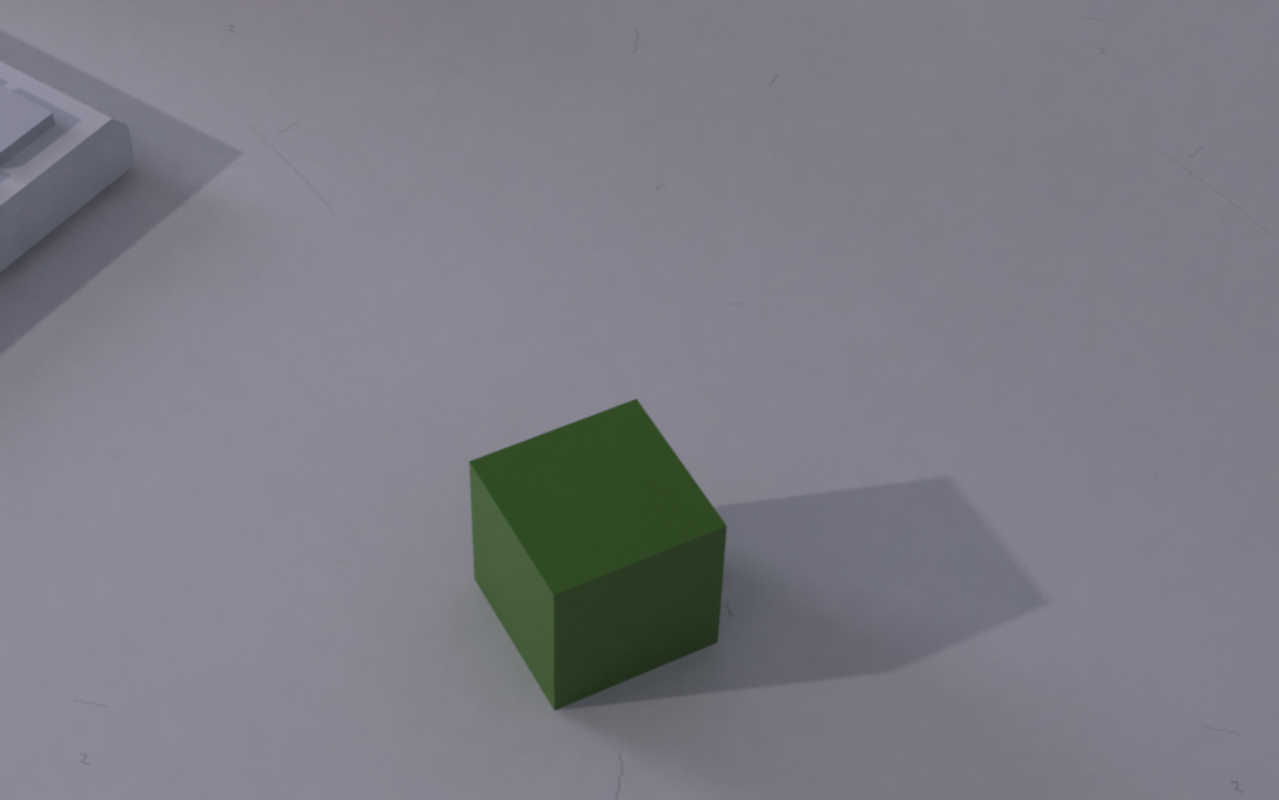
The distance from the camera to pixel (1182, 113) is 19.3 in.
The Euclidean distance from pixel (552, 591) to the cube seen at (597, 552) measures 0.4 in.
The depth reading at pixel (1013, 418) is 17.0 in.
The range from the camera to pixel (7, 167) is 17.7 in.
